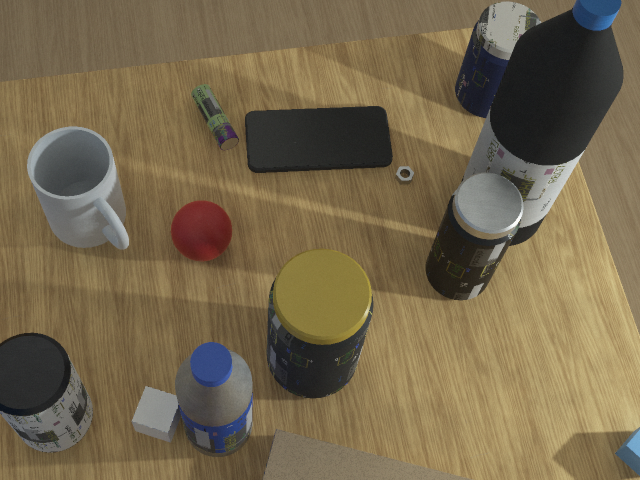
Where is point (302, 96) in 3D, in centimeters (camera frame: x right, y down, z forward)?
(-1.8, -14.9, 100.0)

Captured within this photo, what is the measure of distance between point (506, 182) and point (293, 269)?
0.646ft

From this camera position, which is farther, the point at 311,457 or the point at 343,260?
the point at 311,457

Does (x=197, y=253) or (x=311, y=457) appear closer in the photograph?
(x=311, y=457)

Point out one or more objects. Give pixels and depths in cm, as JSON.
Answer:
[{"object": "jar", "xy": [474, 235], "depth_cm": 79.1}, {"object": "can", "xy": [42, 393], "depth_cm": 72.2}]

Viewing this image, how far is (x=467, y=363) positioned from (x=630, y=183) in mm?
1164

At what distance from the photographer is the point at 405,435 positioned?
849 mm

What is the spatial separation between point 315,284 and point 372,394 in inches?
6.54

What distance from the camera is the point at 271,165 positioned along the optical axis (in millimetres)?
952

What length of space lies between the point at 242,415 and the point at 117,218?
21.3cm

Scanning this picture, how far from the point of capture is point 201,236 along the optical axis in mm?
866

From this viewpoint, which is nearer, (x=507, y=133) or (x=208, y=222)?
(x=507, y=133)

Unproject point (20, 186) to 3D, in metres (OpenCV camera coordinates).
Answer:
(-0.291, -0.052, 0.934)

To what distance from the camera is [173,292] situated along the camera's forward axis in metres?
0.895

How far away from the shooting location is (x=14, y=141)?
0.955m

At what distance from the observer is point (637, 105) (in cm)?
200.1

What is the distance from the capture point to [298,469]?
808 millimetres

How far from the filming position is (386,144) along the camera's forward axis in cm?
97.1
